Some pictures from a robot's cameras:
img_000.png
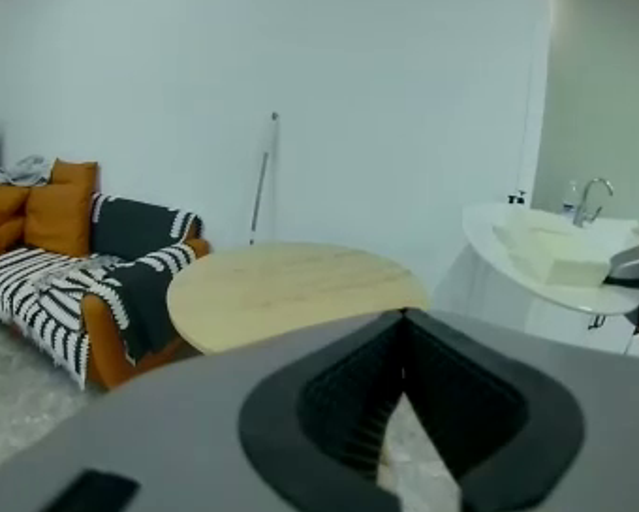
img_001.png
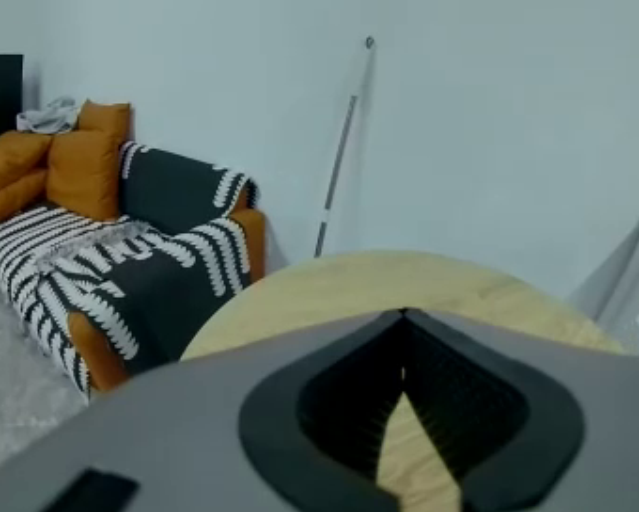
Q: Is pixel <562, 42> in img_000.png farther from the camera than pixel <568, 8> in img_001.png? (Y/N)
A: Y
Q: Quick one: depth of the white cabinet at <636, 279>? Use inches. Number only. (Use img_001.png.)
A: 23.4
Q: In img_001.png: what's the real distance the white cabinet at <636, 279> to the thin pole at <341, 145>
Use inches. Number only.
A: 42.4
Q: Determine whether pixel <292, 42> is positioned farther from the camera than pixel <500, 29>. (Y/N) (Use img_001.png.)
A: Y
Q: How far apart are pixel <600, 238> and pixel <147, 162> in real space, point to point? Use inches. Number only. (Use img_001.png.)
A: 67.0
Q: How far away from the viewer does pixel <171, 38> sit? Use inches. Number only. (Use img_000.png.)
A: 43.7
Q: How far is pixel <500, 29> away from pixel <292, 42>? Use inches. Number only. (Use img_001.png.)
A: 24.2
